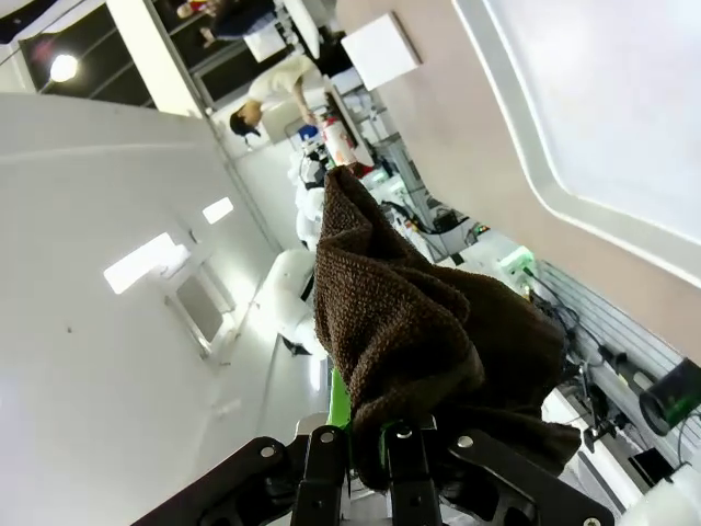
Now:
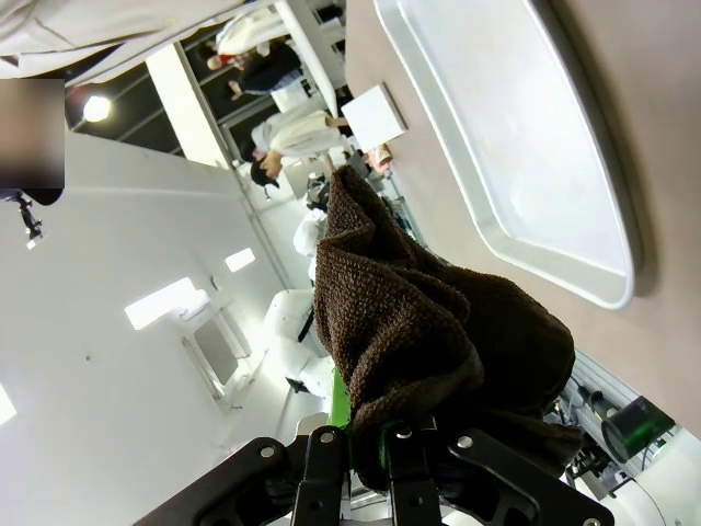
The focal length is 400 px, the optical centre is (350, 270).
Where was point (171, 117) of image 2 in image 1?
[141, 70]
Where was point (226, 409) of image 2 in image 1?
[214, 367]
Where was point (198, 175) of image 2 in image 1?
[171, 127]
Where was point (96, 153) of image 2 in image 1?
[65, 114]
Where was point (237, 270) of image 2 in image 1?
[215, 221]
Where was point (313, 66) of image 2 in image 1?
[295, 6]
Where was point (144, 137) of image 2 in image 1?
[113, 92]
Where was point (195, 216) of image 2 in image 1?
[170, 169]
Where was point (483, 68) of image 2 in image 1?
out of view
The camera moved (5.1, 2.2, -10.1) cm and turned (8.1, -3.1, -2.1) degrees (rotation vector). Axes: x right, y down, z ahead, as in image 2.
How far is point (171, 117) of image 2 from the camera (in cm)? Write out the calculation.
In image 1: (141, 70)
Lens distortion: too large to triangulate
Depth ≈ 549.9 cm
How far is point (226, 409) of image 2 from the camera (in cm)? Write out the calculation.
In image 1: (214, 367)
Lens distortion: too large to triangulate
Depth ≈ 304.7 cm
